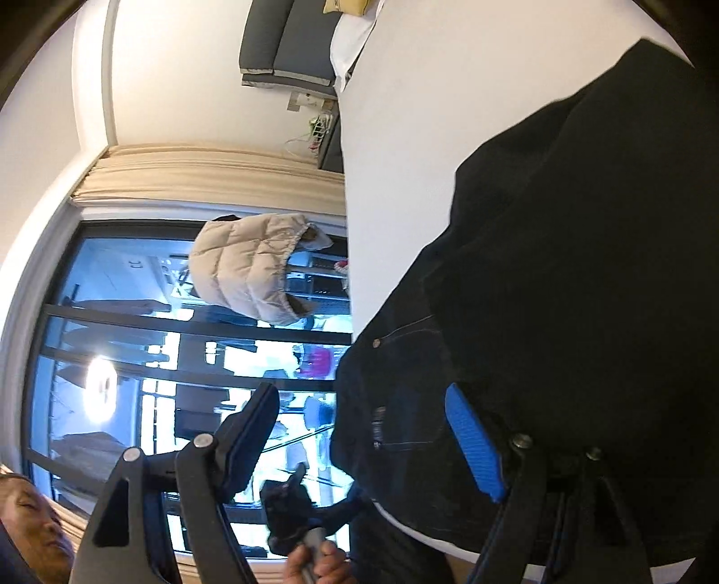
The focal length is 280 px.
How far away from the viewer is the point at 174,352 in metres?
2.04

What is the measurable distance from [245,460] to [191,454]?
0.060 feet

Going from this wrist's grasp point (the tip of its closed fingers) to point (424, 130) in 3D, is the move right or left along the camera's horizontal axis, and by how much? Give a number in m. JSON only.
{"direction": "right", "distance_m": 0.081}

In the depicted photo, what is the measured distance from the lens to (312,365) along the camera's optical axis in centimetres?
253.2

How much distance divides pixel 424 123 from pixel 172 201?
1.73 meters

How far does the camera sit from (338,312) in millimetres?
1831

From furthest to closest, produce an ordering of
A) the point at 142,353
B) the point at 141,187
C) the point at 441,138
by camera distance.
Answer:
the point at 142,353 → the point at 141,187 → the point at 441,138

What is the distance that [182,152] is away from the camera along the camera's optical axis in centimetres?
147.3

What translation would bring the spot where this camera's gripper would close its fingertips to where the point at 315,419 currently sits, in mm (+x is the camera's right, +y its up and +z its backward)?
(-445, -1030, -2447)

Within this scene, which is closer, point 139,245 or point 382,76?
point 382,76

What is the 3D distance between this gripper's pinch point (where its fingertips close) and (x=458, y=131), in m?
0.25

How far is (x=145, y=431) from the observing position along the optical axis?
79.62 inches

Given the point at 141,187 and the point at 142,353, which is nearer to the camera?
the point at 141,187

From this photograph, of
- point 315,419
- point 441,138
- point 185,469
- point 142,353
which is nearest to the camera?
point 185,469

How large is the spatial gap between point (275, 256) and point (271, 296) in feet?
0.60

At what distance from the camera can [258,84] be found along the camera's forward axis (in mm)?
1291

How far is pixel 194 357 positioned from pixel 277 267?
1570mm

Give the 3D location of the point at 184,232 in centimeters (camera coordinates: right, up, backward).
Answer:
(-119.1, 54.0, -154.4)

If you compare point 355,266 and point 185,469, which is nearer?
point 185,469

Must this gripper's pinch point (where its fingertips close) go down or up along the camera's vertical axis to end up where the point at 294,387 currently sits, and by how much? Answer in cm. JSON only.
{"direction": "down", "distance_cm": 39.9}

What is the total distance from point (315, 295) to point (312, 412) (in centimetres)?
140.9

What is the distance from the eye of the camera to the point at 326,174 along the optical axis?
5.608ft

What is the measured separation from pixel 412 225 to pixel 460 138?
0.392 feet

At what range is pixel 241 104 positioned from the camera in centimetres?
143.1

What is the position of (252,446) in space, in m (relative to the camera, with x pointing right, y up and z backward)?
(-0.037, -0.046, -0.082)

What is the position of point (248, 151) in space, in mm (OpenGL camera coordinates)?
(-808, 1164, -1638)

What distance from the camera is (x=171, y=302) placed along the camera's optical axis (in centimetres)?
230.6
